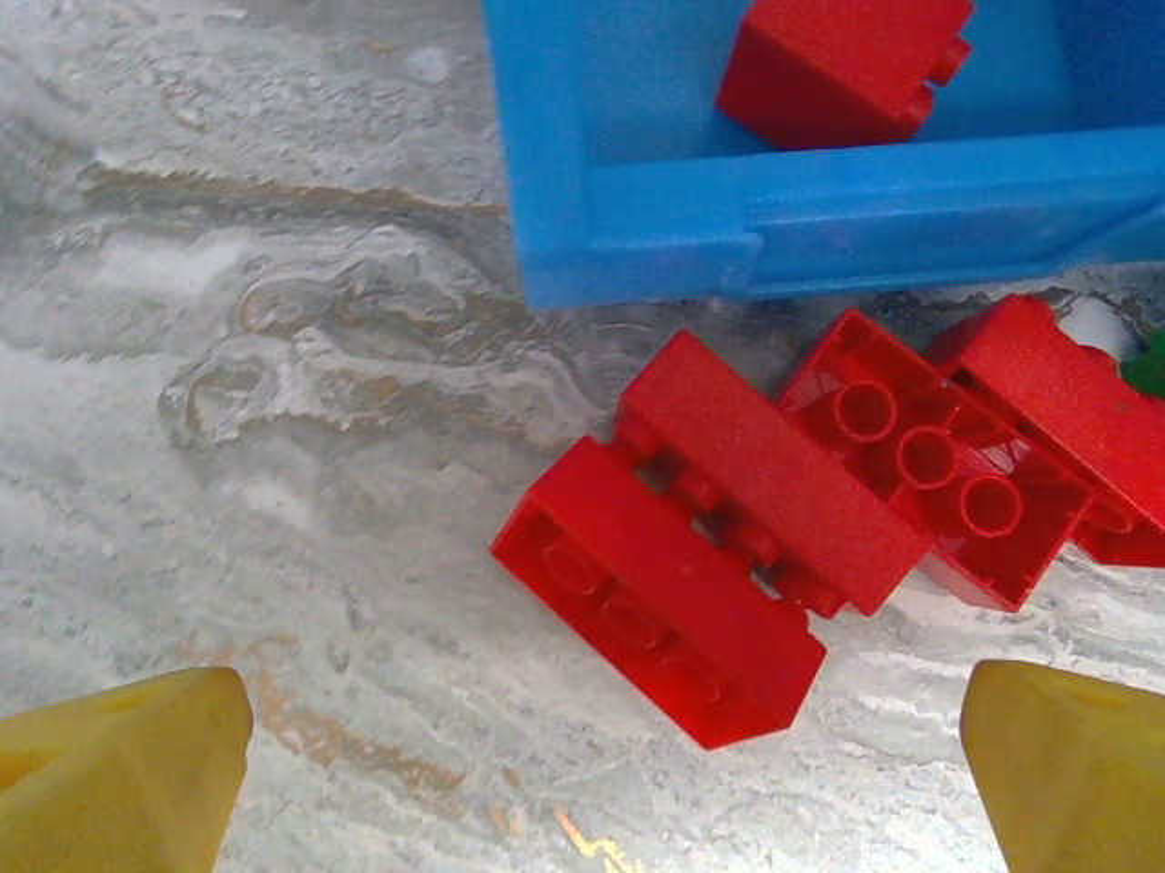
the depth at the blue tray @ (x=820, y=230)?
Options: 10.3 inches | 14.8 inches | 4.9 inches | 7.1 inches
4.9 inches
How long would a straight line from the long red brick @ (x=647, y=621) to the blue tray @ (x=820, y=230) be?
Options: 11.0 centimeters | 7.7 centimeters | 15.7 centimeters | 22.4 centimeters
7.7 centimeters
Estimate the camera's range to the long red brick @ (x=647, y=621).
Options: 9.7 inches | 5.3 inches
5.3 inches
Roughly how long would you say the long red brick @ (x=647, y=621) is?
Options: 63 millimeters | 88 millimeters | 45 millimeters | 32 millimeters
63 millimeters
